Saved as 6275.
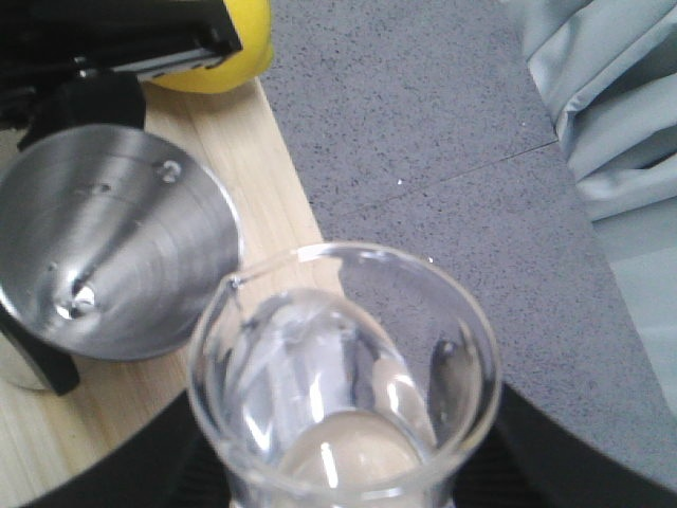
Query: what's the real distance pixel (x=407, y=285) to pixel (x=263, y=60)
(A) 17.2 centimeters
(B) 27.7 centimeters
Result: (A) 17.2 centimeters
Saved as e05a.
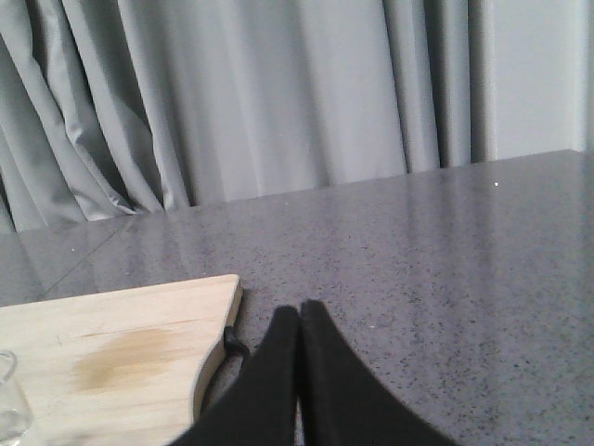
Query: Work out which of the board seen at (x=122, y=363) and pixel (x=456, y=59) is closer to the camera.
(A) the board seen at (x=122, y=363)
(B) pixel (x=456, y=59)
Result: (A) the board seen at (x=122, y=363)
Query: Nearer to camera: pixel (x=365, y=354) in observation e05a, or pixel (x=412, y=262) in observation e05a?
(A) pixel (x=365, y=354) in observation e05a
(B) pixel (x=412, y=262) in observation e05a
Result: (A) pixel (x=365, y=354) in observation e05a
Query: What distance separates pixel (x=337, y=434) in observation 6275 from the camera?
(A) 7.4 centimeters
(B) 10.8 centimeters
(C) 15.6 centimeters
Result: (B) 10.8 centimeters
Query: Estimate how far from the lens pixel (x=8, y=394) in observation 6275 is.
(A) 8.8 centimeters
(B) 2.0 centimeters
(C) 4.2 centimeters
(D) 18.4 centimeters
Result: (D) 18.4 centimeters
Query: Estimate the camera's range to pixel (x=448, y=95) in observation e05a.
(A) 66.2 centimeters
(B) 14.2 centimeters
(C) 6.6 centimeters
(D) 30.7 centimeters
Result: (A) 66.2 centimeters
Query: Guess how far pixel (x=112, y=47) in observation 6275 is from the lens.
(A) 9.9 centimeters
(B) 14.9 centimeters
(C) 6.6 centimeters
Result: (B) 14.9 centimeters
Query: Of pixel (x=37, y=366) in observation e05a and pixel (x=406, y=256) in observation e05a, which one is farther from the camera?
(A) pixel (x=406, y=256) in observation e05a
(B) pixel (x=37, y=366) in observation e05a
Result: (A) pixel (x=406, y=256) in observation e05a
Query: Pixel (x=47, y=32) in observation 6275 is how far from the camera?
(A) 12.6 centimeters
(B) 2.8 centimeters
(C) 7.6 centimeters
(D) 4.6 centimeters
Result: (A) 12.6 centimeters
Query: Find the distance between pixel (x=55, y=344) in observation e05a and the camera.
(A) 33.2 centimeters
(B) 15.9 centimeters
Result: (A) 33.2 centimeters
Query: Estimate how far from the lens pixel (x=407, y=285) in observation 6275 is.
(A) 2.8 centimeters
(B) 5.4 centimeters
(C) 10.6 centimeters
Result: (C) 10.6 centimeters
